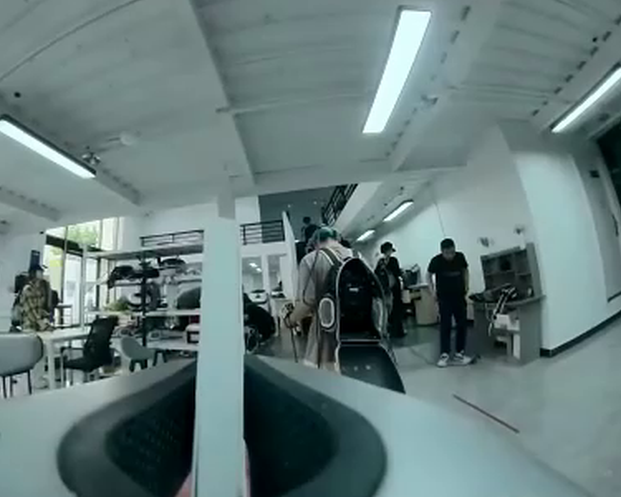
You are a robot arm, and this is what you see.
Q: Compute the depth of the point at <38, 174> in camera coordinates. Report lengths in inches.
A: 73.2 inches
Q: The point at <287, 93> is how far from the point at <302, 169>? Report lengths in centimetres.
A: 139.5 centimetres
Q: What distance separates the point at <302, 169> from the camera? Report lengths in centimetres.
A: 333.7 centimetres
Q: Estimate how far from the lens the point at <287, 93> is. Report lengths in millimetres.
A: 1970 millimetres
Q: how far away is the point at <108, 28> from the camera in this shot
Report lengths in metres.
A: 0.898 metres
